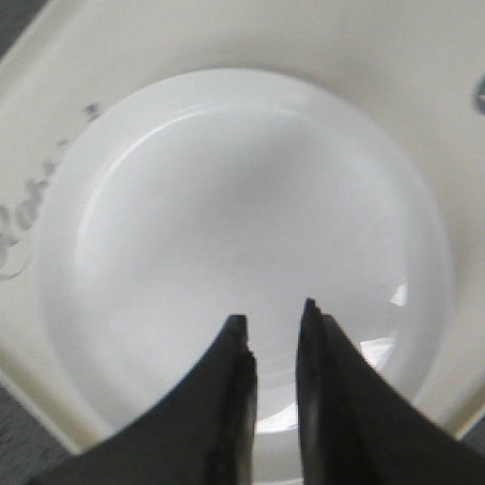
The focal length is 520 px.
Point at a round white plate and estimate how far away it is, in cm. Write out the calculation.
Location: (230, 191)
Edge pixels: (59, 169), (425, 375)
Size in pixels = sqrt((425 - 59)^2 + (375 - 169)^2) = 420 px
Real size: about 18.6 cm
Depth = focal length * real size / size in pixels = 520 * 18.6 / 420 = 23.0 cm
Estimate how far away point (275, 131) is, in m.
0.243
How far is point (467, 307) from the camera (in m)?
0.237
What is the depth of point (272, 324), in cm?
24.2
